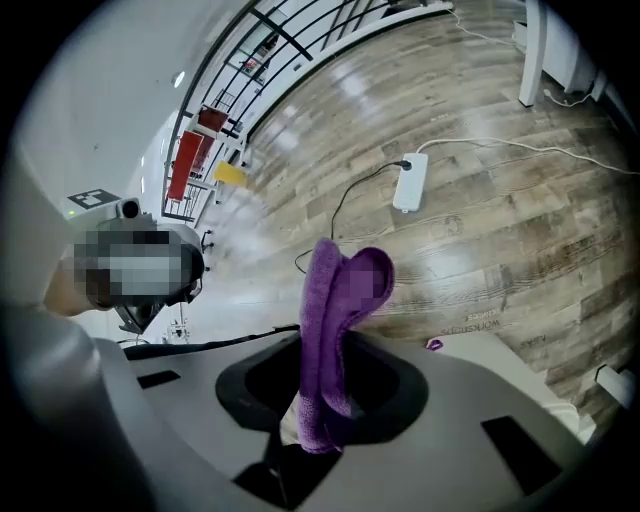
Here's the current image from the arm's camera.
Measured from the camera, point <281, 135> is 108.2 centimetres away.
Measured from the camera, point <253, 305> is 104.3 centimetres away.
Measured from the camera, point <212, 226> is 211.4 centimetres away.
Measured from the camera, point <344, 312> is 9.8 centimetres away.
Measured from the camera, point <253, 241> is 112.1 centimetres away.
Measured from the camera, point <309, 161> is 82.0 centimetres away.
The camera is separated from point <288, 323> by 79.8 centimetres.
